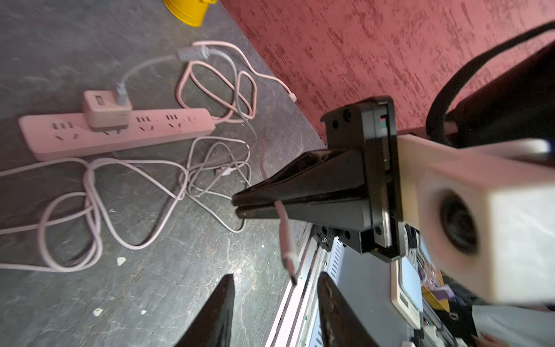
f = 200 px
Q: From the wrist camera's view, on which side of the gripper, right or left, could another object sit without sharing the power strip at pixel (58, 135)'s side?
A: right
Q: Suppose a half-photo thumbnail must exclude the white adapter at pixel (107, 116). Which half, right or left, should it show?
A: right
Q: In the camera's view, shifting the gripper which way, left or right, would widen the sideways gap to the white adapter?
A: right
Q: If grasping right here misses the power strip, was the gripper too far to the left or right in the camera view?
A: right
